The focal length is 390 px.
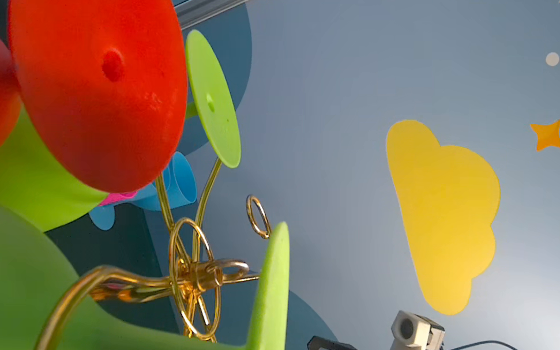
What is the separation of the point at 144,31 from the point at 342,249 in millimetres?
710

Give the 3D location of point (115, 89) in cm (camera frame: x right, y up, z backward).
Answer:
(-5.0, 2.4, -11.2)

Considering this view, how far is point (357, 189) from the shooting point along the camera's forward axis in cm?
78.2

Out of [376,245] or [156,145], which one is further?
[376,245]

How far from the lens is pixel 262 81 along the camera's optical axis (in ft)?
2.617

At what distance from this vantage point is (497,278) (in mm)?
758

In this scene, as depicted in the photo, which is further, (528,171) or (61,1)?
(528,171)

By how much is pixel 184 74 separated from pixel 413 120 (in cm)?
67.6

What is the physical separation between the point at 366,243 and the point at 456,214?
0.555 feet

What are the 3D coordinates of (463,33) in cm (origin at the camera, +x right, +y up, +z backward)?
(32.2, 23.4, -74.2)

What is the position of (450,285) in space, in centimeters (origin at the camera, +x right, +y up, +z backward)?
(31.6, -19.8, -76.9)

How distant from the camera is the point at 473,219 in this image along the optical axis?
757mm

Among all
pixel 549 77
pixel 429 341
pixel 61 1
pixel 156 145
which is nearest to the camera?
pixel 61 1

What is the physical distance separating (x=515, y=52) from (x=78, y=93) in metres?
0.805

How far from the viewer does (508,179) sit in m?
0.746

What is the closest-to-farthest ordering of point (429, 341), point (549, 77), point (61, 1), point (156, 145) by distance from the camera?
point (61, 1), point (156, 145), point (429, 341), point (549, 77)

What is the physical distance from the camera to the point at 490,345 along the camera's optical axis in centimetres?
76.5

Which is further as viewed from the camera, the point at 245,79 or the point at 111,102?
the point at 245,79

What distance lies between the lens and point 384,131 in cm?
77.0

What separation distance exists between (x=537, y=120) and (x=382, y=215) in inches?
11.89

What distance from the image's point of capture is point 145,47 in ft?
0.424

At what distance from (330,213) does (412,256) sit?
0.559 feet

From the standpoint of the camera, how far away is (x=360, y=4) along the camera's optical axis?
30.07 inches
